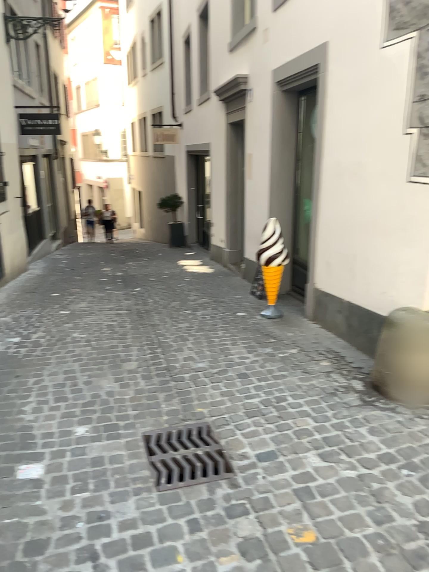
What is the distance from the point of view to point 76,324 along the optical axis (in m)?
4.50

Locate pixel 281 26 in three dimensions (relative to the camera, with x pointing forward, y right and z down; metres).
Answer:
(4.80, 0.67, -2.59)

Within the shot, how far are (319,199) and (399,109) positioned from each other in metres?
1.29

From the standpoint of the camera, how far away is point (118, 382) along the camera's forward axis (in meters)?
3.15

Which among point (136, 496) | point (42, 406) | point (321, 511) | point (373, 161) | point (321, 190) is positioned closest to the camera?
point (321, 511)

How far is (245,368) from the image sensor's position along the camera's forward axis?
10.8 feet

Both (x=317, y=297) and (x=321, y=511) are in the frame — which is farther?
(x=317, y=297)

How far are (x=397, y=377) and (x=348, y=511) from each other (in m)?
0.97

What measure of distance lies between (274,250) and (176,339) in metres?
1.39

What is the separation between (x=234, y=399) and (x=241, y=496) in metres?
0.86

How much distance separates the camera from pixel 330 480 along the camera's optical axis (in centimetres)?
208

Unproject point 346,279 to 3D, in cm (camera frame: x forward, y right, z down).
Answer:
(365, 100, -4)

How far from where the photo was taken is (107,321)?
15.0ft

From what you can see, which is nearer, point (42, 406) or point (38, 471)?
point (38, 471)

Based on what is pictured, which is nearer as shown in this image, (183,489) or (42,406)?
(183,489)

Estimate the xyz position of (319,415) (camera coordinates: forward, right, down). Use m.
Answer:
(2.62, 0.57, 0.72)

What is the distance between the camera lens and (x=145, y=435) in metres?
2.54

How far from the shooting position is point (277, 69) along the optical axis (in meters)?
4.88

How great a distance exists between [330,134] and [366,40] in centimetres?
75

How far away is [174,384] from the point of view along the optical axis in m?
3.12

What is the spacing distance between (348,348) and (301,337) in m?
0.45

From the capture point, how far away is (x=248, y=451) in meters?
2.34

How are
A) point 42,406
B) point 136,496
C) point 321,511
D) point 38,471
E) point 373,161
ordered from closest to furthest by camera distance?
point 321,511, point 136,496, point 38,471, point 42,406, point 373,161
